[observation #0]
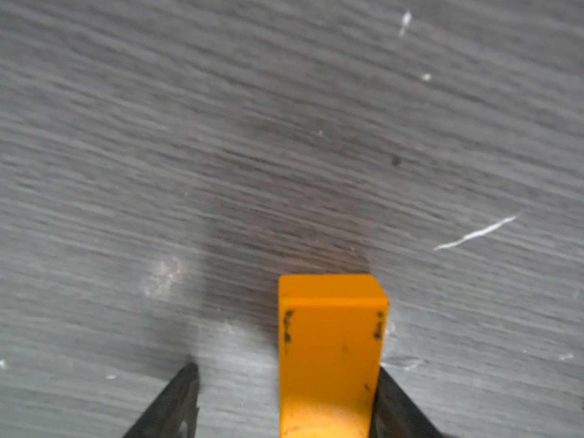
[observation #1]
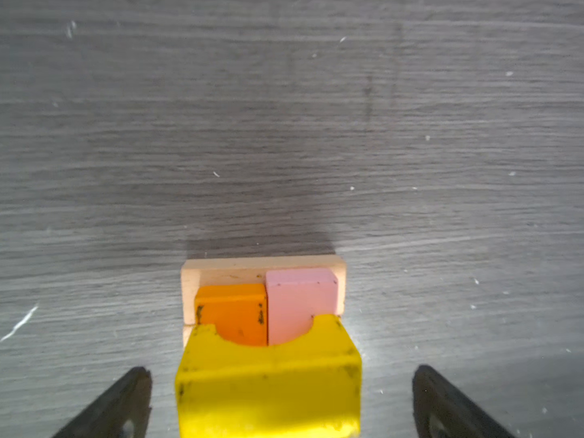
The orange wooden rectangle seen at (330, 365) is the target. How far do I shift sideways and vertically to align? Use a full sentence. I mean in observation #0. Move 0.015 m to the right and 0.022 m up to align with the orange wooden rectangle seen at (330, 365).
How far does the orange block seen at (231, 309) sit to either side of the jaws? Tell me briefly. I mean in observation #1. It's 0.017 m to the left.
